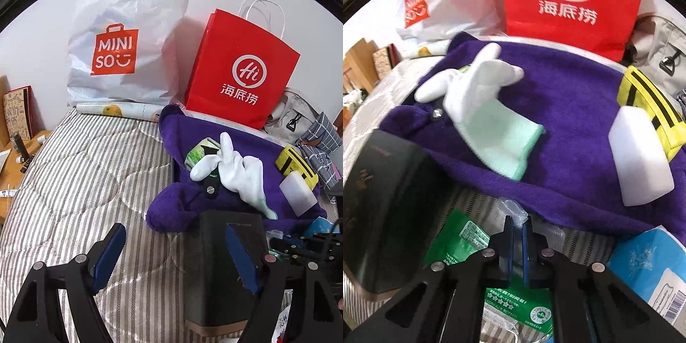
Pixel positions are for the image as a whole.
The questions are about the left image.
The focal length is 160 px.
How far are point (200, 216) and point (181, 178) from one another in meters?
0.071

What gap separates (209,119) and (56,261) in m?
0.355

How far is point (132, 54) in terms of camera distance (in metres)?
0.225

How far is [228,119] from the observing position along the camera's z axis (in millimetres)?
386

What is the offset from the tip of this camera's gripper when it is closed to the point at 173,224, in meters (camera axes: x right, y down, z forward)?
(-0.001, 0.016, 0.050)

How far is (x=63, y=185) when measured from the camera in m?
0.199

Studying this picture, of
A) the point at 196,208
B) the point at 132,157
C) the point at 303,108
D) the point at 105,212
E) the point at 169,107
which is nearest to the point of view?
the point at 105,212

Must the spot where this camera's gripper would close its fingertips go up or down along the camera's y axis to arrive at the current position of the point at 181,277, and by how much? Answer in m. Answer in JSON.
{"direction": "down", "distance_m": 0.078}

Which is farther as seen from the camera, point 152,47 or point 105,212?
point 152,47

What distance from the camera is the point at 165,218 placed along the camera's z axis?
17.5 cm

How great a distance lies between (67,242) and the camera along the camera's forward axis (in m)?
0.152

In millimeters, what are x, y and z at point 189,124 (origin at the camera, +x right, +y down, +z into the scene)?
(34, -90, 299)

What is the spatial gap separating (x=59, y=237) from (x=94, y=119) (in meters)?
0.243

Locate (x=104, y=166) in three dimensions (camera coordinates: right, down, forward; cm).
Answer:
(-10.4, -1.0, 23.8)

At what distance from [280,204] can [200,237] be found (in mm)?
220

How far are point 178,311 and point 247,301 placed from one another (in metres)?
0.081

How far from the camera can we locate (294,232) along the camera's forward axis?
21.0cm

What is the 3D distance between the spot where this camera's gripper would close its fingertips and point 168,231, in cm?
6.8

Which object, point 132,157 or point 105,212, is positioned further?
point 132,157

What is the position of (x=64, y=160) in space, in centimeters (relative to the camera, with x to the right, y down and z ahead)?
(-17.7, -2.1, 22.6)

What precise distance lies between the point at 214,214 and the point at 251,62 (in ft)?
1.104

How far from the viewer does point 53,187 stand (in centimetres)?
19.2

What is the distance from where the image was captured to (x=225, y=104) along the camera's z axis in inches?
14.11

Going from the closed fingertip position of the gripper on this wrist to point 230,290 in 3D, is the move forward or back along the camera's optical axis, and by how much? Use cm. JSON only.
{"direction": "back", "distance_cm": 2.6}

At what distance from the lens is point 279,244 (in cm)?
17.6

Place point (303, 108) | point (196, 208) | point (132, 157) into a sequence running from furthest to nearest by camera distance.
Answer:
point (303, 108)
point (132, 157)
point (196, 208)
